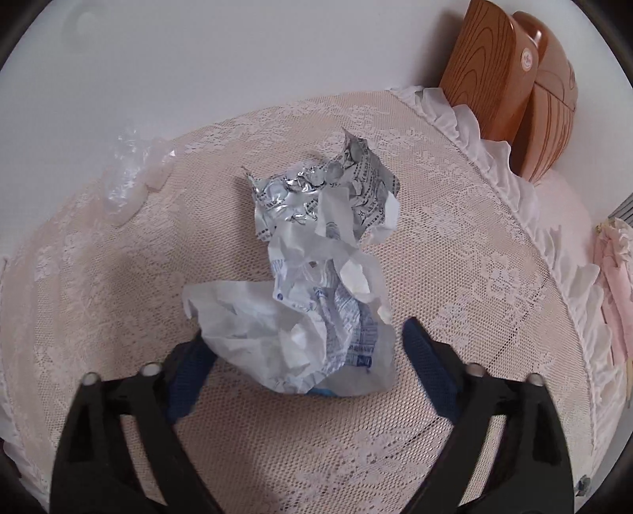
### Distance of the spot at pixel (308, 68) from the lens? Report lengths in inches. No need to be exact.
roughly 8 inches

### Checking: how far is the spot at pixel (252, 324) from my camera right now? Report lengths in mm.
roughly 92 millimeters

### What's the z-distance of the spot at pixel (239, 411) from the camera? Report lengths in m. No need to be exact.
roughly 0.10 meters

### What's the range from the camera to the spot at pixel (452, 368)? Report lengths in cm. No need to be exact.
roughly 7 centimeters

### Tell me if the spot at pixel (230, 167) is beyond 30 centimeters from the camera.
nope

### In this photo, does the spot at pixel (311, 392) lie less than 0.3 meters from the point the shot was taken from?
yep

